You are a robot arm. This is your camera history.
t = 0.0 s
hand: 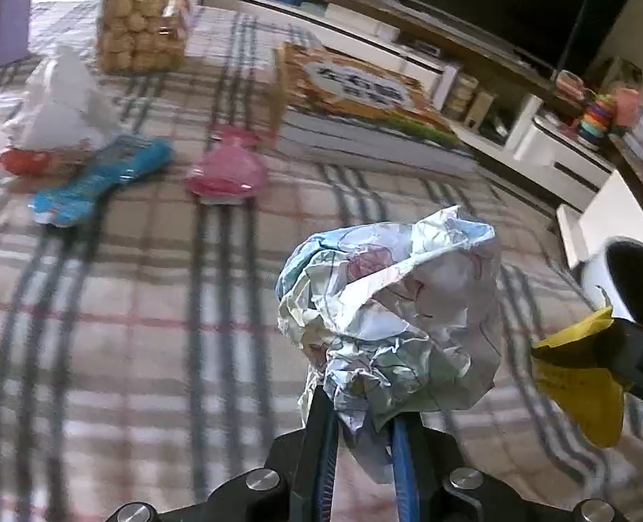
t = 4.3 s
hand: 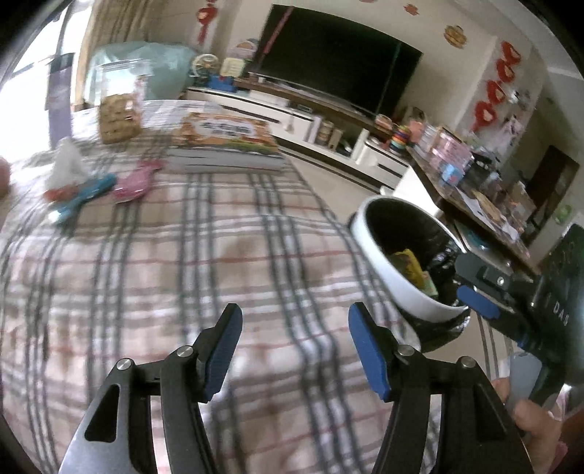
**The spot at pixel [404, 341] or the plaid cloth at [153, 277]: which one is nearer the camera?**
plaid cloth at [153, 277]

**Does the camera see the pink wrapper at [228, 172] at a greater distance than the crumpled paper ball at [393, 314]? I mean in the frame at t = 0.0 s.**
yes

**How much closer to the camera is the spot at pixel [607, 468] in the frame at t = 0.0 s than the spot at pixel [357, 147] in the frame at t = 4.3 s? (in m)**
1.383

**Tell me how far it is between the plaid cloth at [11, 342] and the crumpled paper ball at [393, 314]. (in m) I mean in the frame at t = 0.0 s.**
0.148

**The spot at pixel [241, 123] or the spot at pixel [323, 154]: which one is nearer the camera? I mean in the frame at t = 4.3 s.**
spot at pixel [241, 123]

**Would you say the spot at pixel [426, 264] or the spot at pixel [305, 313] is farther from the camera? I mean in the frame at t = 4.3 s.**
spot at pixel [426, 264]

